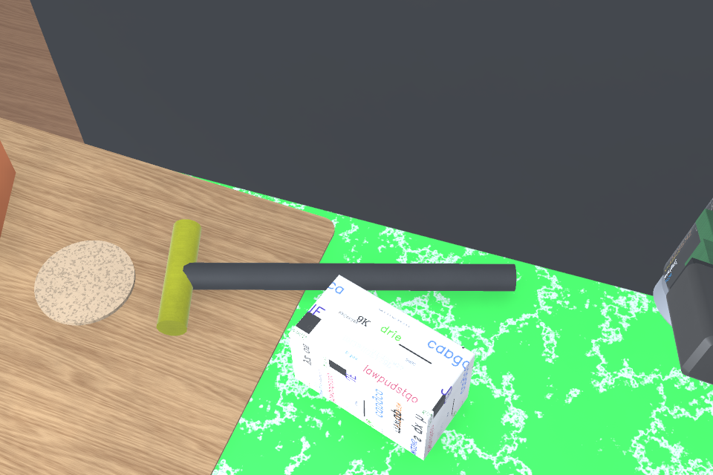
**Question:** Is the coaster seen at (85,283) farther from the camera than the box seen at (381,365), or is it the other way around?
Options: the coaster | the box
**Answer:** the coaster

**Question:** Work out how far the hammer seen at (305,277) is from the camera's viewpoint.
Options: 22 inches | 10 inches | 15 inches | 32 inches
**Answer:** 32 inches

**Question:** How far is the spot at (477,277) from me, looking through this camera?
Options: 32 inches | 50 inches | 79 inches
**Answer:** 32 inches

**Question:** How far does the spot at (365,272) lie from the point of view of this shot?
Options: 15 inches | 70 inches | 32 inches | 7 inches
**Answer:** 32 inches

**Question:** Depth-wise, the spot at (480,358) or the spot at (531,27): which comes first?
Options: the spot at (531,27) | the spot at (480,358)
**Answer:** the spot at (480,358)

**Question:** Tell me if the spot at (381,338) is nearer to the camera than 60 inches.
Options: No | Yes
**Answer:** Yes

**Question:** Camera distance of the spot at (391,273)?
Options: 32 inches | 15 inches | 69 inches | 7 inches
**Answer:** 32 inches

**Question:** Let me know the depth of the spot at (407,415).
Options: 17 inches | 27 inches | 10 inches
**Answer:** 27 inches

